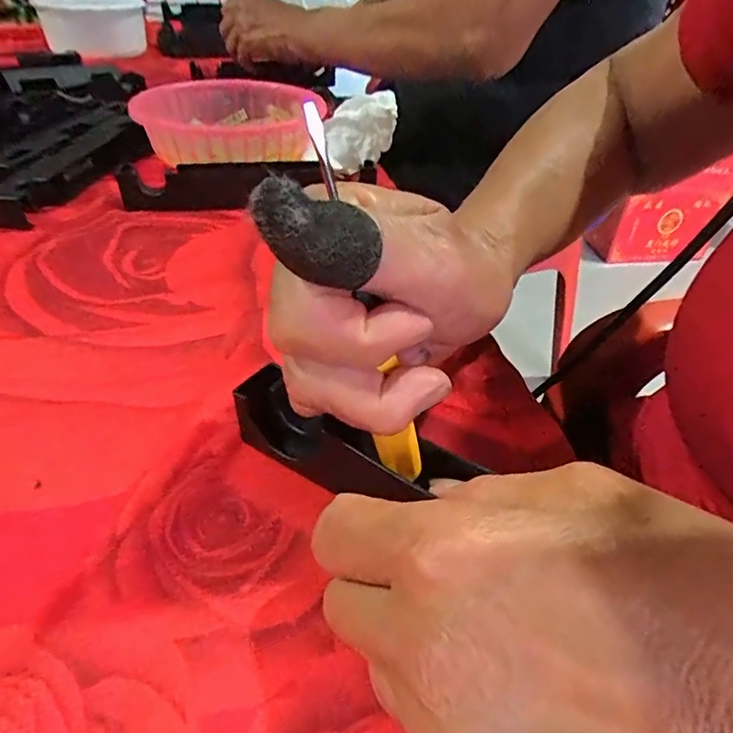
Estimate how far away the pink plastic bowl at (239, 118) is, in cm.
50.3
